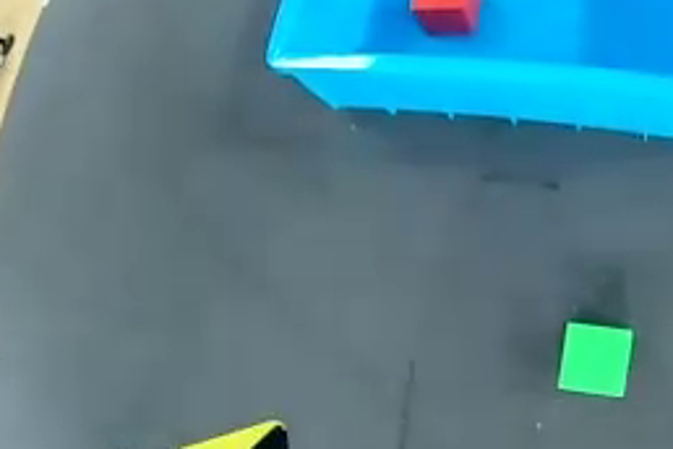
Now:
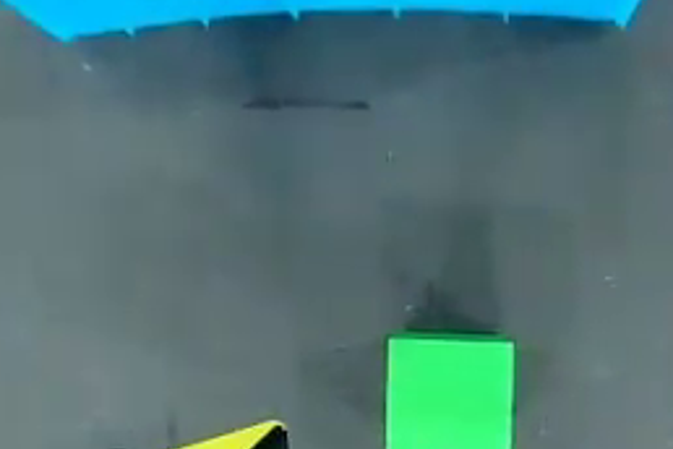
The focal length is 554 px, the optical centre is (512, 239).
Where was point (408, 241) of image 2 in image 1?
[578, 269]
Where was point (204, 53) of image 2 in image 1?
[448, 136]
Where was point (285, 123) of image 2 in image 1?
[506, 191]
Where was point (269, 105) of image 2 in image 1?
[496, 178]
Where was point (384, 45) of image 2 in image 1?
[569, 148]
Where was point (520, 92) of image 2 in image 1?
[650, 186]
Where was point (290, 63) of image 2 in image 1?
[509, 152]
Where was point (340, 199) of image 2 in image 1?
[539, 241]
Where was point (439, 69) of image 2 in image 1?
[602, 167]
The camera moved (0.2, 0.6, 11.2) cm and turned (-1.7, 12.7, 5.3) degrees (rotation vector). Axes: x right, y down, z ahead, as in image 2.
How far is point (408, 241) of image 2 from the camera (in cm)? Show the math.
Match in image 1: (578, 269)
Lens distortion: small
Without the rotation = (578, 269) rotated by (1.7, -12.7, -5.3) degrees = (457, 252)
Disparity in x = 457 - 408 = 49 px
Pixels from centre = 457 - 512 = -55 px
Depth = (focal length * move right - pixels from centre * move ahead) / disparity = (554 * 0.2 - (-55) * 11.2) / 49 = (110.8 - (-616)) / 49 = 726.8 / 49 = 14.8 cm
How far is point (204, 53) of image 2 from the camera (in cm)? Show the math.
Match in image 1: (448, 136)
Lens distortion: too large to triangulate
Depth by eye ~ 15.5 cm
